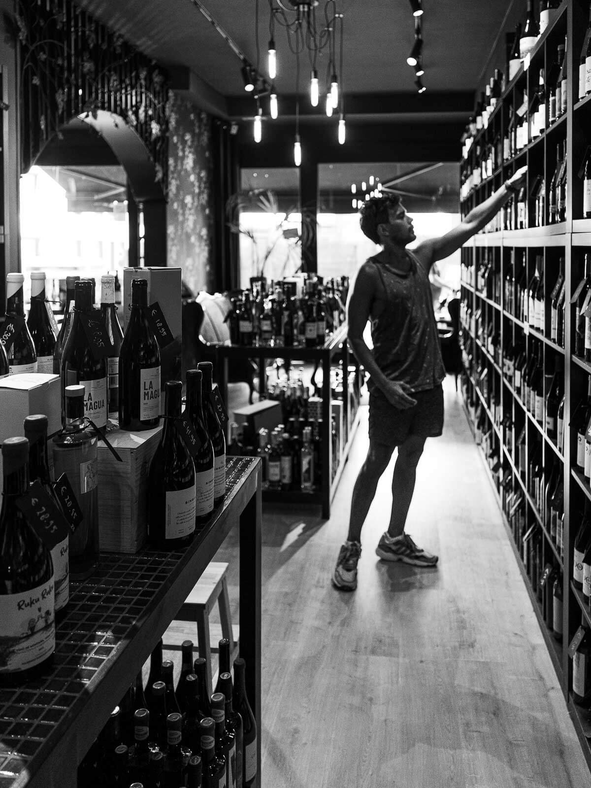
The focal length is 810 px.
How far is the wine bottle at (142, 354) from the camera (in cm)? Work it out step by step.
Edge pixels: (139, 278), (138, 431)
True size ≈ 30.1 cm
Size in the image = √((139 - 138)² + (431 - 278)²) = 153 px
Depth = focal length · true size / size in the image = 810 · 30.1 / 153 = 159.4 cm
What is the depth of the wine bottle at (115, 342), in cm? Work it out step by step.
Edge pixels: (107, 274), (117, 410)
True size ≈ 27.8 cm
Size in the image = √((117 - 107)² + (410 - 274)²) = 136 px
Depth = focal length · true size / size in the image = 810 · 27.8 / 136 = 165.6 cm
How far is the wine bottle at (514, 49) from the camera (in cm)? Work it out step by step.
Edge pixels: (516, 26), (514, 76)
True size ≈ 28.9 cm
Size in the image = √((516 - 514)² + (76 - 26)²) = 50 px
Depth = focal length · true size / size in the image = 810 · 28.9 / 50 = 468.2 cm
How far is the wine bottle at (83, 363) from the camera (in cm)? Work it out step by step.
Edge pixels: (85, 280), (85, 416)
True size ≈ 26.0 cm
Size in the image = 416 - 280 = 136 px
Depth = focal length · true size / size in the image = 810 · 26.0 / 136 = 154.9 cm
